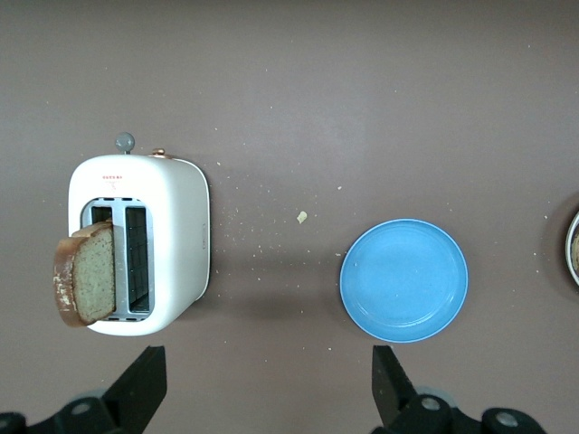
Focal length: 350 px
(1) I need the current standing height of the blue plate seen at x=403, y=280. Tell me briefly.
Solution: It stands 1.7 centimeters high.
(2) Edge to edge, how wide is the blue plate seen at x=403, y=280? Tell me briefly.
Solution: roughly 19.6 centimeters
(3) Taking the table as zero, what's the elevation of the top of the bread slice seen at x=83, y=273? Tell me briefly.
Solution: It reaches 23.4 centimeters.
